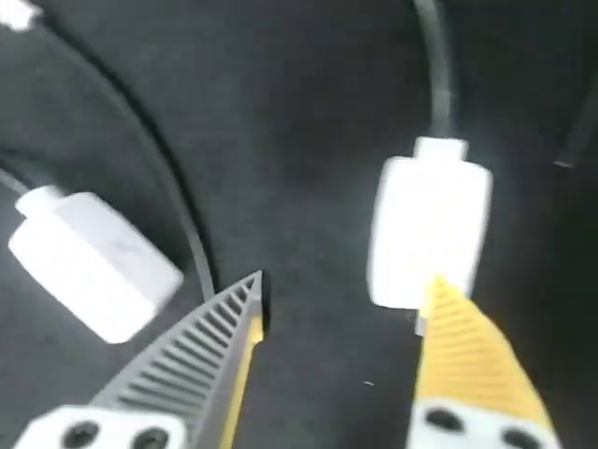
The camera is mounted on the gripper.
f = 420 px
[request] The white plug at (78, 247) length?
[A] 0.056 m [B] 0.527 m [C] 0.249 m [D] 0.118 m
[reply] [A]
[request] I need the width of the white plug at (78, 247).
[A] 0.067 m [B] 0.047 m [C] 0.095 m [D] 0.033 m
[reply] [D]
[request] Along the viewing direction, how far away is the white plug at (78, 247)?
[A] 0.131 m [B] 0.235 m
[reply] [A]
